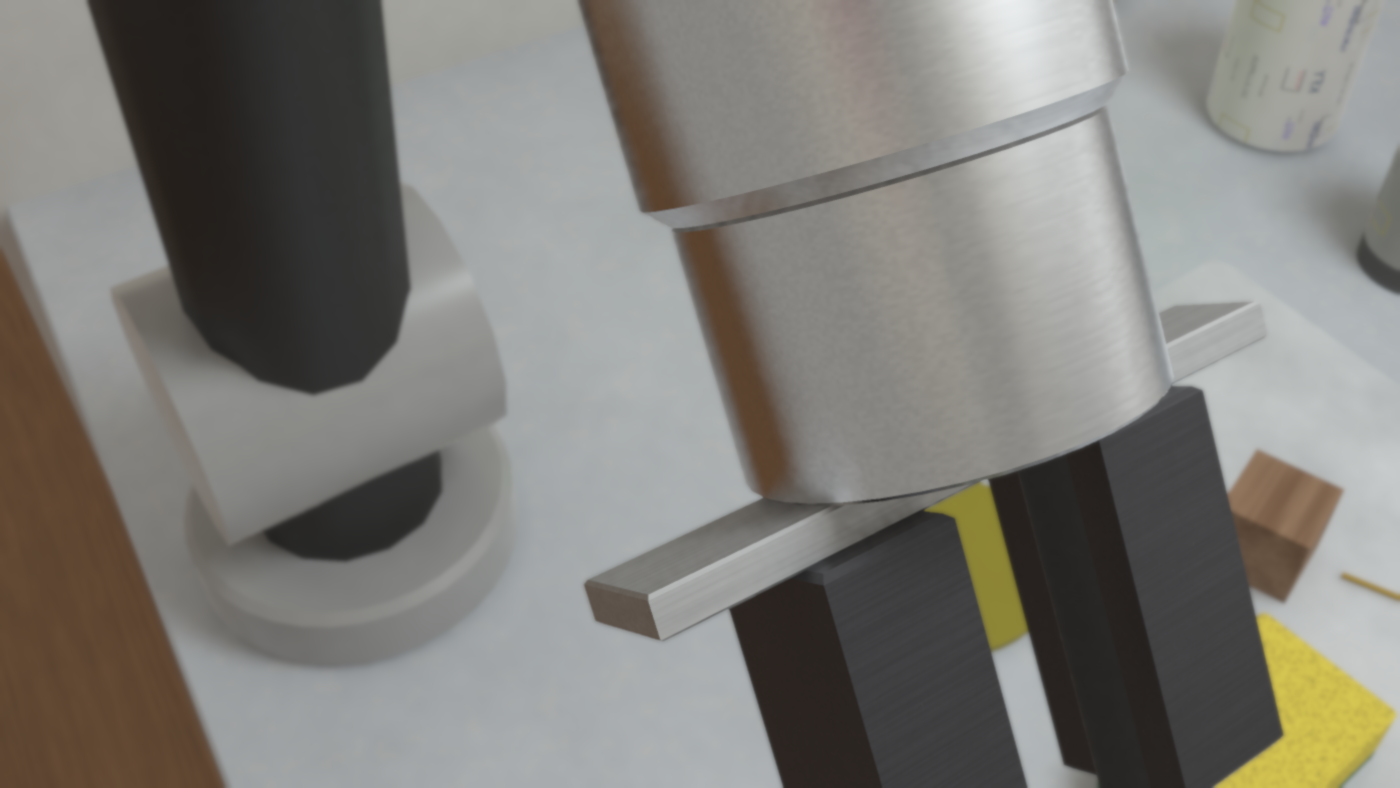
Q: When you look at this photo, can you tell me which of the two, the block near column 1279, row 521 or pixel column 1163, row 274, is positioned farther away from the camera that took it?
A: pixel column 1163, row 274
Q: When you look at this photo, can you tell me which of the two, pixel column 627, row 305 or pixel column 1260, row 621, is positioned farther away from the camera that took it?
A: pixel column 627, row 305
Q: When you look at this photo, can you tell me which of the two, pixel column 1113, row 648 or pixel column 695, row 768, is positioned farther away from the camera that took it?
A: pixel column 695, row 768
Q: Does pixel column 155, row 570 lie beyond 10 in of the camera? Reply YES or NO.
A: YES
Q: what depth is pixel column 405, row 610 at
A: around 24.3 in
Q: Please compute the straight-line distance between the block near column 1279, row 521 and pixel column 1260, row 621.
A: around 1.9 in
